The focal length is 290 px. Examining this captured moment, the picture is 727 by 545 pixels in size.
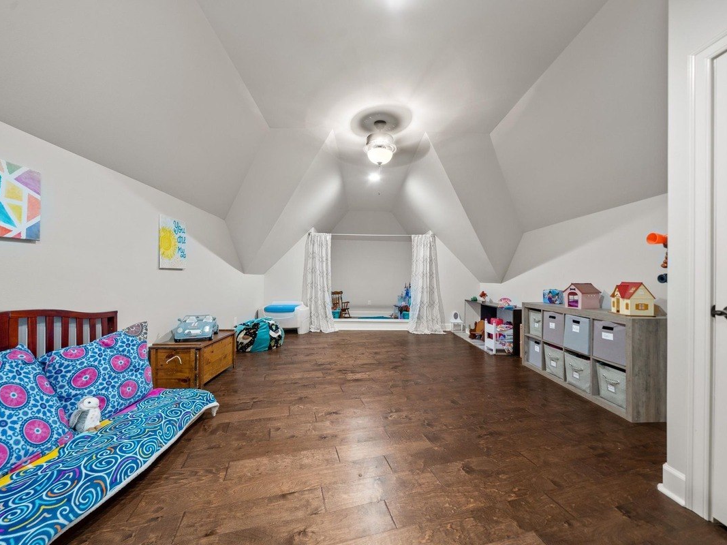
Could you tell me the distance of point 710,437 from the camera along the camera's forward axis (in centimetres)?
123

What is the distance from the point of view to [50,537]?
3.59ft

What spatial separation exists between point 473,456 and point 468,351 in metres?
2.61

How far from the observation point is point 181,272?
3222mm

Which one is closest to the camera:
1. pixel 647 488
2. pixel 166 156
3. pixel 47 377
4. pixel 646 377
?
pixel 647 488

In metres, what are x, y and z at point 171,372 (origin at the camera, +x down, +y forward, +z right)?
(0.91, 2.66, -1.72)

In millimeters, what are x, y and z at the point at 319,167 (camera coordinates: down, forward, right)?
(-1510, 4162, -621)

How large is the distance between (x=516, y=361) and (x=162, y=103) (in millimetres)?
4497

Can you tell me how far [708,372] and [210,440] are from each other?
8.88 ft

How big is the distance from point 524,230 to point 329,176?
313cm

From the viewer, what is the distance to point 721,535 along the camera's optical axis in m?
1.15

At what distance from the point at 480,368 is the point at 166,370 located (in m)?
3.26

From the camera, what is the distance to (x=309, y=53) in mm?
2233

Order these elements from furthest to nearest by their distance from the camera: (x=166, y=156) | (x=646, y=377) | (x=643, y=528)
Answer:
(x=166, y=156), (x=646, y=377), (x=643, y=528)

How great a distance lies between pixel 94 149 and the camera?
2117 millimetres

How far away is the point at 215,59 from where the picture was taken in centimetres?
225

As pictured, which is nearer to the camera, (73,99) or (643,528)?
(643,528)

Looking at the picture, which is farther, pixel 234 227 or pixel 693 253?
pixel 234 227

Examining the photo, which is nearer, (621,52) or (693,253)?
(693,253)

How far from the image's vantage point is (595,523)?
1.23 m

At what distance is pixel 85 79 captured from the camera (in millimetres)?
1757

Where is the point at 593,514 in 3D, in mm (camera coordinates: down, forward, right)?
(1106, 1273, 1055)

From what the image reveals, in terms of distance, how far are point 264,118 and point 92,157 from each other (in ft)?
5.20
